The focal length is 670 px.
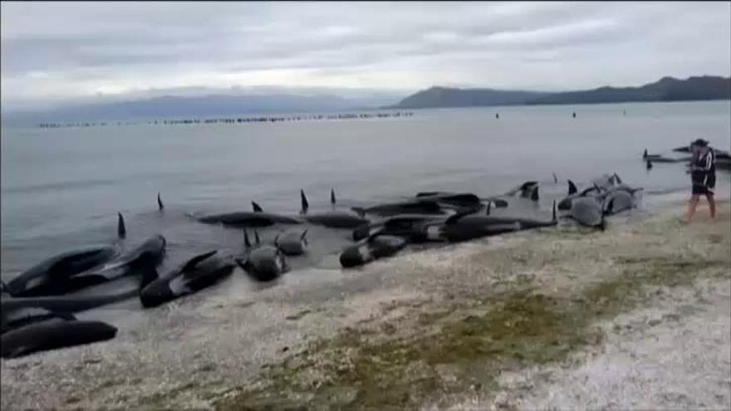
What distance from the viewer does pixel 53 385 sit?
4703 mm

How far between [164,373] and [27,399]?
92 centimetres

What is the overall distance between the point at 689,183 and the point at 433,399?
11.4 metres

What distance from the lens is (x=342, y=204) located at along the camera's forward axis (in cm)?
1311

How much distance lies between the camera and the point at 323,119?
24.8 feet

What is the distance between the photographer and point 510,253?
945 centimetres

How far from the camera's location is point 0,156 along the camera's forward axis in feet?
14.0

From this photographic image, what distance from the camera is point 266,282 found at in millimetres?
8609

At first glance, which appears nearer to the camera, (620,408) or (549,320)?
(620,408)

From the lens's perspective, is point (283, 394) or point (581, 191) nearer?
point (283, 394)

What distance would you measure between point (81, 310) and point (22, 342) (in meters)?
2.15

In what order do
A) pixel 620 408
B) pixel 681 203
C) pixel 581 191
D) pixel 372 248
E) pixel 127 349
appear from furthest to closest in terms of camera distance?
1. pixel 581 191
2. pixel 681 203
3. pixel 372 248
4. pixel 127 349
5. pixel 620 408

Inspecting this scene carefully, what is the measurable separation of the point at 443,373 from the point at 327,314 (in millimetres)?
2105

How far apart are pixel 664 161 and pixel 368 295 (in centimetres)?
1159

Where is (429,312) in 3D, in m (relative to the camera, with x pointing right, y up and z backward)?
(0.64, -1.06, -6.65)

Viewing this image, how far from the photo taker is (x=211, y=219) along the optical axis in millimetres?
8891

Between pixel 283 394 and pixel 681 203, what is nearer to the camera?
pixel 283 394

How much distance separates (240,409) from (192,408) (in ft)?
1.24

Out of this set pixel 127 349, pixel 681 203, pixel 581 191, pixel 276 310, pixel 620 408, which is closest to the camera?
pixel 620 408

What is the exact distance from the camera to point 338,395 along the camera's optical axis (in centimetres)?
453

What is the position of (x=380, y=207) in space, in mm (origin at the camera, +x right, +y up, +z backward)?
(298, -48, -13094)

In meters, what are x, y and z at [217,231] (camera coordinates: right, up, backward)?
(-2.09, -0.36, -9.49)

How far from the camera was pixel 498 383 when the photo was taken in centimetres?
470
